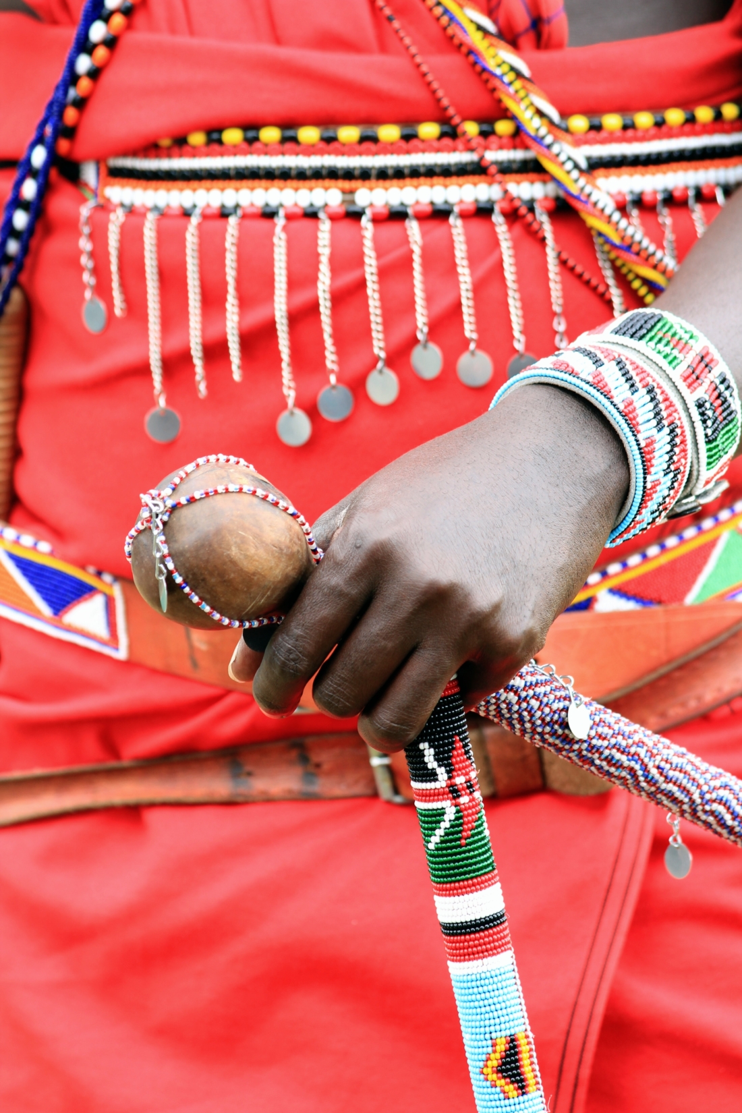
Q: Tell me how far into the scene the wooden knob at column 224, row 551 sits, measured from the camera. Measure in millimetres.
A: Somewhere near 464 mm.
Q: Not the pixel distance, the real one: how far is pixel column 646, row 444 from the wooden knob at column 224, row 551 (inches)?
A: I'd say 6.0 in.
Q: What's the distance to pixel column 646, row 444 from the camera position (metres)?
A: 0.534 m from the camera.
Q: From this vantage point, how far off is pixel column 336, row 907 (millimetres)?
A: Looks like 667 mm.
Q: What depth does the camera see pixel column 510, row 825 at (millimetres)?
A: Approximately 677 mm.
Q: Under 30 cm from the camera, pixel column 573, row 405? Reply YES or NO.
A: NO
